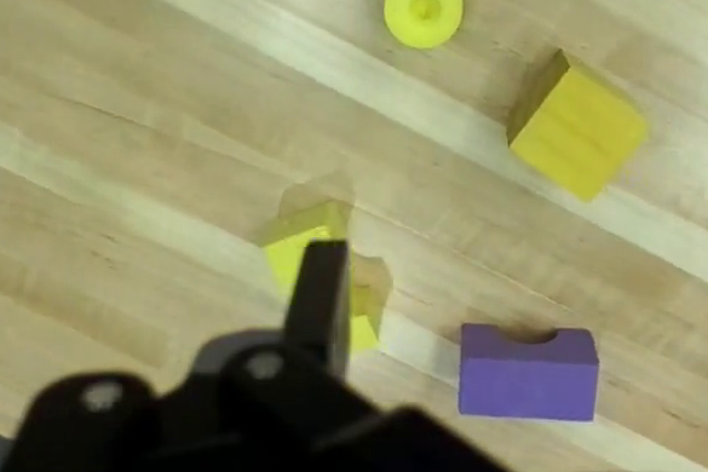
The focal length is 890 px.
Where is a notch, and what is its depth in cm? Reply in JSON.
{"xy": [527, 385], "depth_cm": 49.0}
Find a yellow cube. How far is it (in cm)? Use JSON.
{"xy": [587, 134], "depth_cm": 42.9}
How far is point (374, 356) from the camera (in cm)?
53.4
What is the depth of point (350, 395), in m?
0.11
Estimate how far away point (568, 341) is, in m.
0.51
